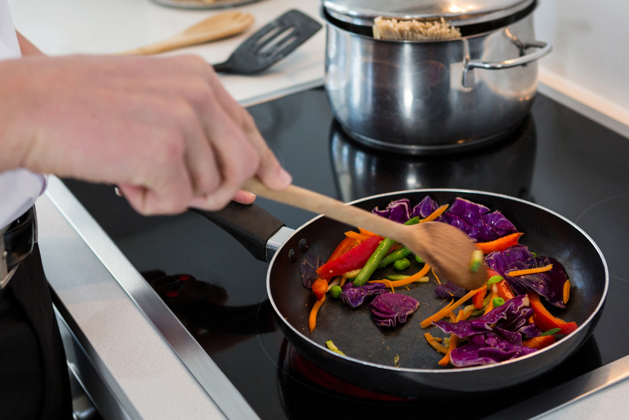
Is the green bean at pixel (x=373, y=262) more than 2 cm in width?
nope
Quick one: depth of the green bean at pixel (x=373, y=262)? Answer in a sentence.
I'd estimate 73.7 cm.
